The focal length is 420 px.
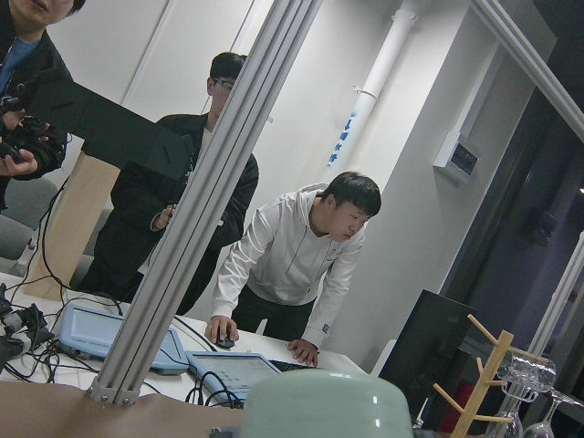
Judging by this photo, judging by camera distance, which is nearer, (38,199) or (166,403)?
(166,403)

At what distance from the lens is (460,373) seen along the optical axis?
3.897 feet

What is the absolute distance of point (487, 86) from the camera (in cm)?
272.9

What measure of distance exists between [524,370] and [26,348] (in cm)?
103.2

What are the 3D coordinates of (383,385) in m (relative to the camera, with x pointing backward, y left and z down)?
(-0.141, -0.030, 0.054)

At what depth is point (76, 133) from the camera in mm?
1052

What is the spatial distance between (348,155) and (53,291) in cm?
197.1

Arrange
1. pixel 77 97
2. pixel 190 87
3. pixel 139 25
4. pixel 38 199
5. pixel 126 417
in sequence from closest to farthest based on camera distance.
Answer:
1. pixel 126 417
2. pixel 77 97
3. pixel 38 199
4. pixel 139 25
5. pixel 190 87

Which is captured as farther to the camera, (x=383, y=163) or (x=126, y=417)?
(x=383, y=163)

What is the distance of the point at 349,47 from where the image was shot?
2877mm

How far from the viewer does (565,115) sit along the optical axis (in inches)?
44.93

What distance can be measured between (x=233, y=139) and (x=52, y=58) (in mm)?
1136

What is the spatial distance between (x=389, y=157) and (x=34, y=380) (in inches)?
85.60

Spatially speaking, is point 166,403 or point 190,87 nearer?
point 166,403

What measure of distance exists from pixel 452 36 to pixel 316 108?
3.037ft

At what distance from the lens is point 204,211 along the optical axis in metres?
0.633

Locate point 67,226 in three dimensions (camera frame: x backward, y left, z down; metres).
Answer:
(-1.104, 0.584, 0.014)

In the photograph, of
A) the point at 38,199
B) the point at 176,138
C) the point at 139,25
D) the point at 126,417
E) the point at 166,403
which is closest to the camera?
the point at 126,417

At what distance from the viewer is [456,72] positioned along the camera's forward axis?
8.535ft

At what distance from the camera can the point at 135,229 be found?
1.395m

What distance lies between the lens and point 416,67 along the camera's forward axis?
2.627 m

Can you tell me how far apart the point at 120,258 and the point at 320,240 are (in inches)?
29.16

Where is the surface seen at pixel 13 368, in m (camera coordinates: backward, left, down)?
(-0.776, 0.513, 0.270)
